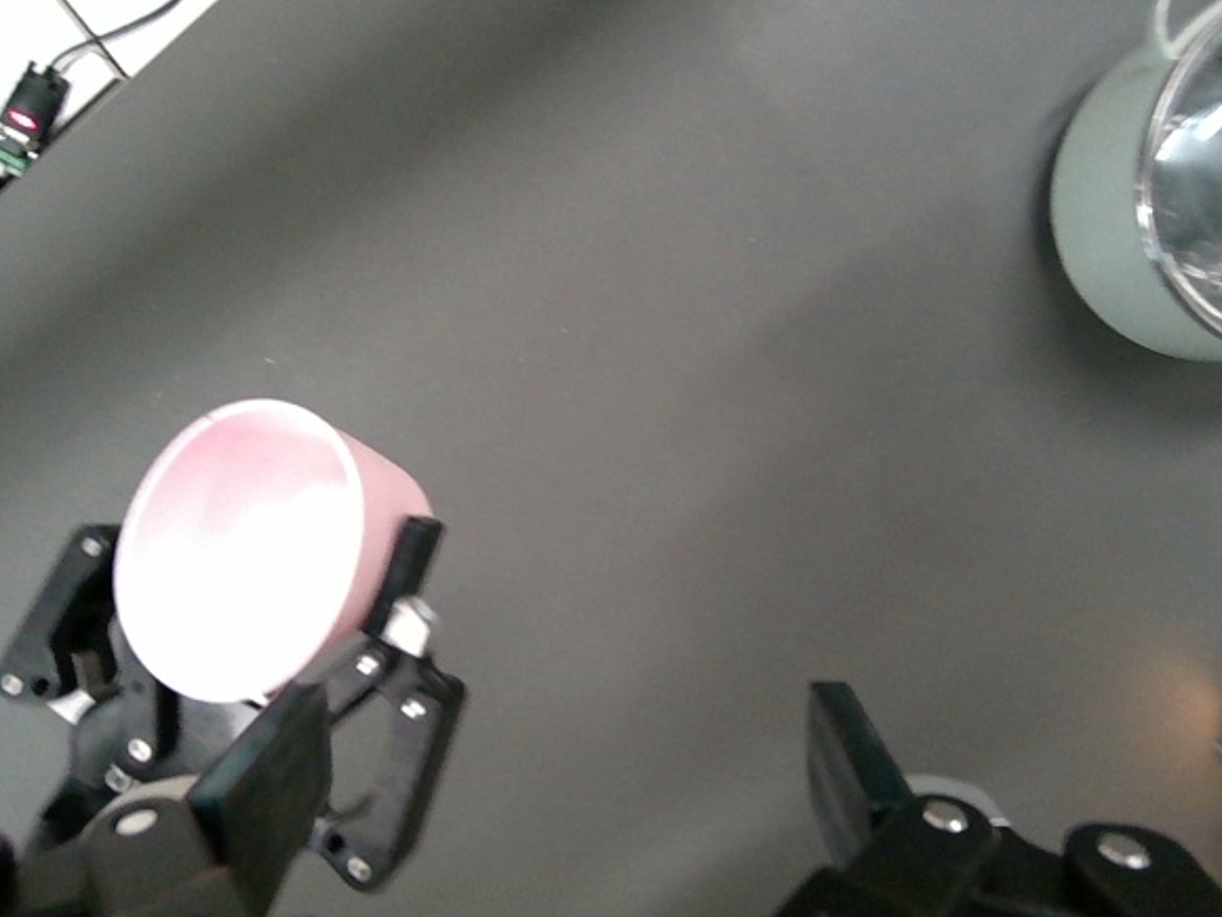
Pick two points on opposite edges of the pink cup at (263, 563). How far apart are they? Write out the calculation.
True size ≈ 7.4 cm
Opposite edges: (139, 485), (358, 624)
Size in the image = sqrt((358 - 139)^2 + (624 - 485)^2) = 259 px
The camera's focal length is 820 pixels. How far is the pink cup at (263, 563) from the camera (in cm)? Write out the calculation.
Distance from the camera = focal length * true size / size in the image = 820 * 7.4 / 259 = 23.4 cm
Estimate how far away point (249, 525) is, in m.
0.251
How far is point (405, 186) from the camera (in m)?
0.650
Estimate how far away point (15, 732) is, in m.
0.740
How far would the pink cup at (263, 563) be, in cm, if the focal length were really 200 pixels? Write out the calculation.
Distance from the camera = focal length * true size / size in the image = 200 * 7.4 / 259 = 5.7 cm
